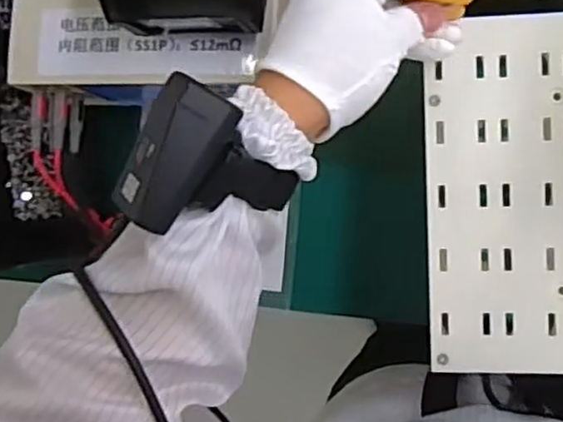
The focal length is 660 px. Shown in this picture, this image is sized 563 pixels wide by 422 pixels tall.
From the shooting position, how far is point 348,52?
340 millimetres

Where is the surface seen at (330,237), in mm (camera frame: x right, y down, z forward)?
(47, 24, 614)

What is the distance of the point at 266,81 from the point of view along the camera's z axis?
0.351 meters

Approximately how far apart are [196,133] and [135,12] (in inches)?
8.44

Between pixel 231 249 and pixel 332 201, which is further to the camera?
pixel 332 201

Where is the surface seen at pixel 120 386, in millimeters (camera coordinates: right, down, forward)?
(-75, 84, 342)

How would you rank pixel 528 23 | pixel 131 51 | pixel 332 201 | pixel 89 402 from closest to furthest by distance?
pixel 89 402, pixel 528 23, pixel 131 51, pixel 332 201

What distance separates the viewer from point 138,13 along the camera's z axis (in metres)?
0.486

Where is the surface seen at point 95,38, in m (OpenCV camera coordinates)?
(-0.140, -0.134, 0.535)

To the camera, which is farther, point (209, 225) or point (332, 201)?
point (332, 201)

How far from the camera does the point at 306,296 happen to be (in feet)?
2.055

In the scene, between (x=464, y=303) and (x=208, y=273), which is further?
(x=464, y=303)

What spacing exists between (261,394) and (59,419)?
1.455m

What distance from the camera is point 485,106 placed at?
41.5 cm

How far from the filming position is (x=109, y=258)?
13.55 inches

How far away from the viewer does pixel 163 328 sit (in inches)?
13.70

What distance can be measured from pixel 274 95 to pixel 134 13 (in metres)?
0.190

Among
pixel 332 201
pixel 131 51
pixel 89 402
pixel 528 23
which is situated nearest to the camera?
pixel 89 402

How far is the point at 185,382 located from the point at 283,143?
134 millimetres

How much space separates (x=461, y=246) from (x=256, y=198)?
153mm

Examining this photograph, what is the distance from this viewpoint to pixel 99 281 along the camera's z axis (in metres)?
0.347

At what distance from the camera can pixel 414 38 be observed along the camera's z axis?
0.363 meters

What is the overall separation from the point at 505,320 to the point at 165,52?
1.044ft
